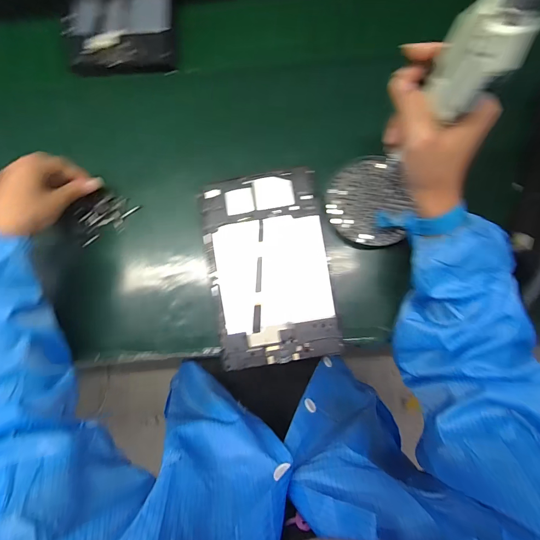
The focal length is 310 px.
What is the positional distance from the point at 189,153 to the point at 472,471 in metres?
0.498

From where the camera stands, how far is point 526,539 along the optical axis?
0.749 feet

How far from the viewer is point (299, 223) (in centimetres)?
40.8

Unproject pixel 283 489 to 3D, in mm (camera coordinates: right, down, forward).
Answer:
(12, 193, 276)

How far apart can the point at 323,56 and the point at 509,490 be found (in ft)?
1.761

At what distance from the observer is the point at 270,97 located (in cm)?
46.9

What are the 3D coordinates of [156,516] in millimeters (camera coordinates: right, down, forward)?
(-89, 194, 248)

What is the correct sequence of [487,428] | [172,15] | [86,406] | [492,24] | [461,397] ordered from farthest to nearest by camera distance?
[86,406] → [172,15] → [461,397] → [487,428] → [492,24]

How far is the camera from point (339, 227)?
0.405 metres

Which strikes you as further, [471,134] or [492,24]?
[471,134]

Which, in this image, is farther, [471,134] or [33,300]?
[33,300]

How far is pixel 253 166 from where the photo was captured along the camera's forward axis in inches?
18.79

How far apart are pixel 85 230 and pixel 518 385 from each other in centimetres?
53.6

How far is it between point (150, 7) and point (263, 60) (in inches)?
6.78

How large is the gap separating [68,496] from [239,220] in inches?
12.99

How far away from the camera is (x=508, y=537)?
231 mm

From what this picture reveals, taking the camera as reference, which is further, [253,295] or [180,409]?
[180,409]

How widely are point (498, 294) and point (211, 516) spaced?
0.328 metres

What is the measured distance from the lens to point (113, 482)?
33.0cm

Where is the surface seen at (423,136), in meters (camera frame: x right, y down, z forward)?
(0.126, -0.109, 0.257)

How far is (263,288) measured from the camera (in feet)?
1.319

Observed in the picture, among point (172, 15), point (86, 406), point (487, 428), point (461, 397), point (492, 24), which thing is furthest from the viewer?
point (86, 406)

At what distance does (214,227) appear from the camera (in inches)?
16.20
